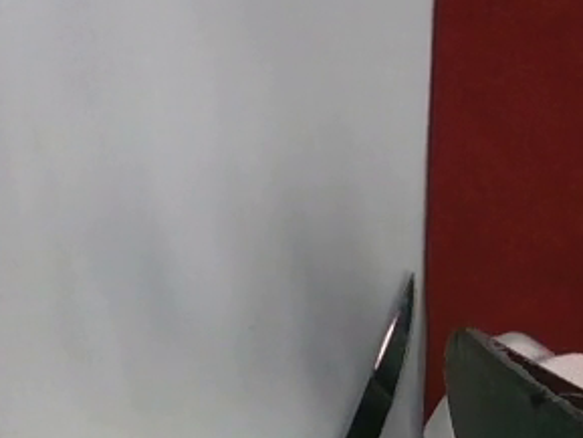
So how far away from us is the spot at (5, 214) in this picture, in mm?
336 millimetres
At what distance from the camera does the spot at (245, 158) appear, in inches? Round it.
15 inches
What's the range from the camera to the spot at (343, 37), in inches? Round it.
16 inches
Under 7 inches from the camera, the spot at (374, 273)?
no
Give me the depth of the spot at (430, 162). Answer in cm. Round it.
41 centimetres
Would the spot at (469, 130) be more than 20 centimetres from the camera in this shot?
yes
